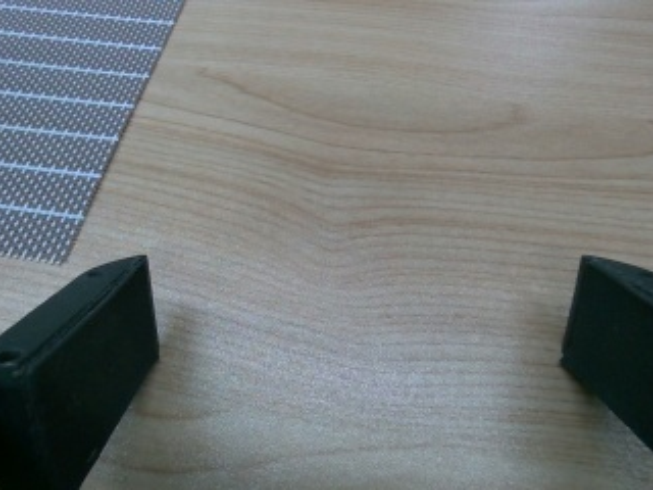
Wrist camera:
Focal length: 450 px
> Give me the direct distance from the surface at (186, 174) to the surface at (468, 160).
~7.6cm.
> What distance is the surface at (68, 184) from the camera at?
~11.6cm.
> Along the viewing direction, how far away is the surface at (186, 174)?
~11.8cm.
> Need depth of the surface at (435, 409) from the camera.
~9.3cm.
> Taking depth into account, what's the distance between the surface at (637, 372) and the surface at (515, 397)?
~2.8cm.
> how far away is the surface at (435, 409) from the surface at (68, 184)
~10.7cm.
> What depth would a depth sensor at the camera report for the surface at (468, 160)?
~12.2cm.
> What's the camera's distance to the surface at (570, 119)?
~12.8cm.
